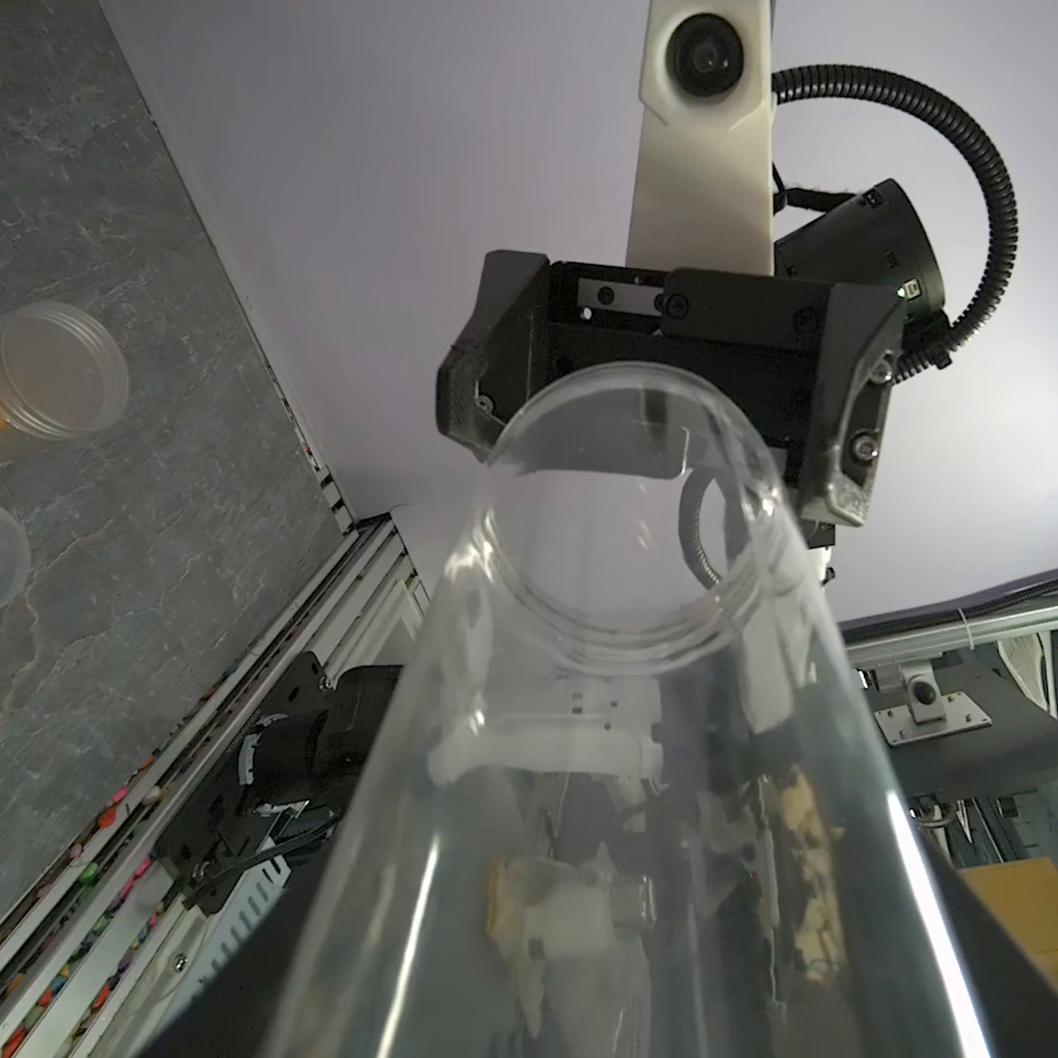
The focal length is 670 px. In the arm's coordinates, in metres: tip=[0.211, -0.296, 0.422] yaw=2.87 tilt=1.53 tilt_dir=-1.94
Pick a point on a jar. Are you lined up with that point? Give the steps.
Jar: pixel (12, 389)
Going straight down, the gripper lands: left of the picture
Gap right in the picture ~ -0.048 m, ignoring height (the point only appears right of the landing spot because of the viewpoint)
Gap up in the picture ~ 0.224 m
Picture right, in the arm's axes = (cos(yaw), sin(yaw)) = (cos(2.87), sin(2.87)) = (-0.963, 0.268)
Picture up, in the arm's axes = (-sin(yaw), cos(yaw)) = (-0.268, -0.963)
Move = gap right * picture right + gap up * picture up = -0.048 * (-0.963, 0.268) + 0.224 * (-0.268, -0.963) = (-0.014, -0.229) m
New position = tip + move = (0.211, -0.296) + (-0.014, -0.229) = (0.197, -0.525) m
Distance to move = sqrt((-0.014)**2 + (-0.229)**2) = 0.229 m
Lined up (within 0.02 m)? 0.229 >= 0.02, so no
